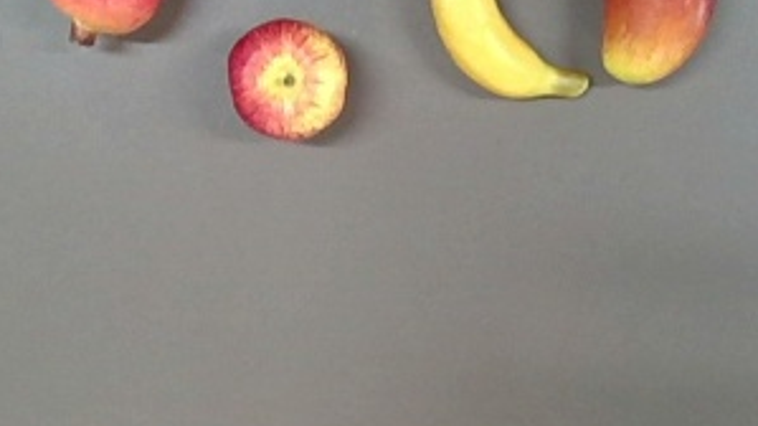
the apple at [290, 67] grip opening: 6.9 centimetres
the apple at [290, 67] distance from viewpoint: 58.1 centimetres
estimated depth of the banana: 59.2 centimetres
